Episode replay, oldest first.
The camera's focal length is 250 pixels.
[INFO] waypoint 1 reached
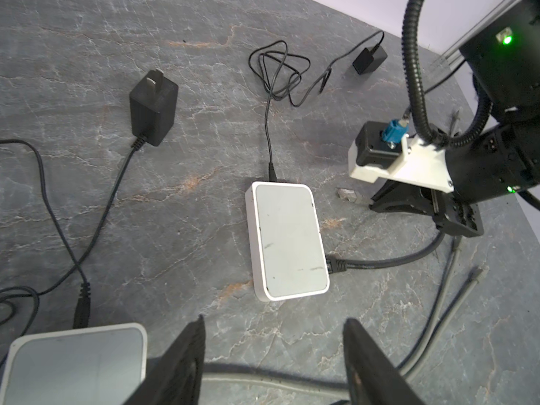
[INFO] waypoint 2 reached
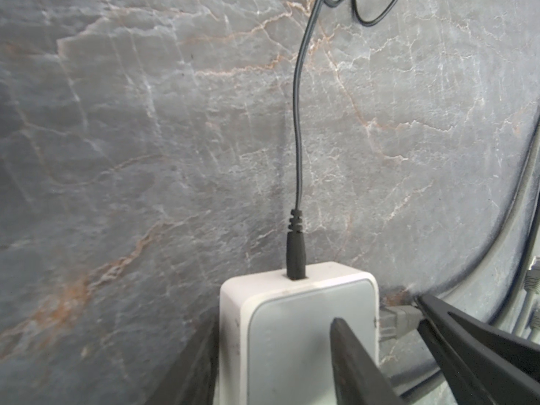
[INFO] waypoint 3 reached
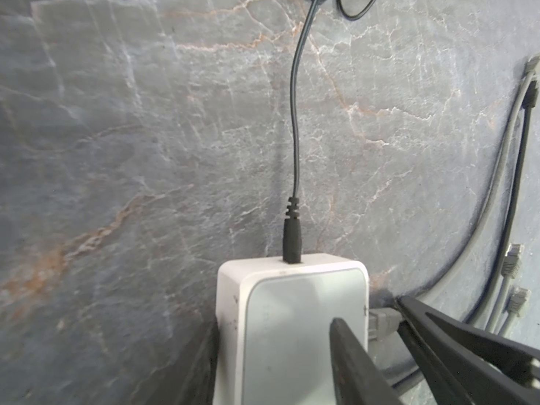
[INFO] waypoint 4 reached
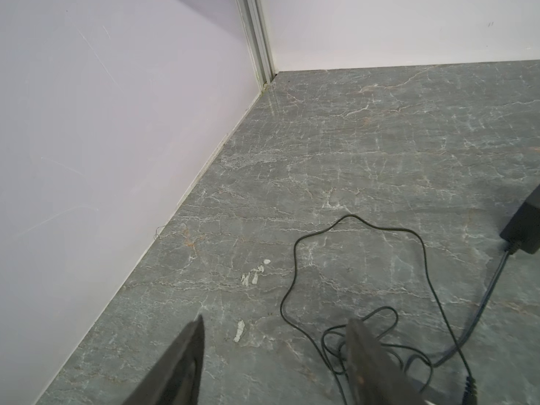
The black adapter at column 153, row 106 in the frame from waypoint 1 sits 7.6 in from the camera.
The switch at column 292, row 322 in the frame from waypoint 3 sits 3.6 in from the camera.
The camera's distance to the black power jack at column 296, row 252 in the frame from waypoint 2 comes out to 4.0 in.
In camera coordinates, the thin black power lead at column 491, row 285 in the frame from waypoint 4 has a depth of 8.0 in.
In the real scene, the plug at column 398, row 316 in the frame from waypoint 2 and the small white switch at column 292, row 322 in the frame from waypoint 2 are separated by 3.1 in, point to point.
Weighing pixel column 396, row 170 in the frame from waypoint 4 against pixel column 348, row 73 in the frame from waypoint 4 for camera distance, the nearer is pixel column 396, row 170 in the frame from waypoint 4.
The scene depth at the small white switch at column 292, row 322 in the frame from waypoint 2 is 3.5 in.
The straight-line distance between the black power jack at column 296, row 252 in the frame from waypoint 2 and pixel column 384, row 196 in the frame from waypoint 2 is 3.2 in.
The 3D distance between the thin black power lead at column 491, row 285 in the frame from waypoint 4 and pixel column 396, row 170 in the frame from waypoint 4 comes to 5.7 in.
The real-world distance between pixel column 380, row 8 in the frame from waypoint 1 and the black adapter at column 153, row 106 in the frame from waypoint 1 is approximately 22.5 in.
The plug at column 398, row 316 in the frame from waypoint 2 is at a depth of 5.3 in.
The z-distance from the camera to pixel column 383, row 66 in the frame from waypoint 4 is 18.2 in.
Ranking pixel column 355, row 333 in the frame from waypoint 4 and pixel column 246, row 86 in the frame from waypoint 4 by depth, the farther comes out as pixel column 246, row 86 in the frame from waypoint 4.
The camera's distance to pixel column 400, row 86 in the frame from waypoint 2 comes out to 6.2 in.
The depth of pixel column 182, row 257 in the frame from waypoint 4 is 12.1 in.
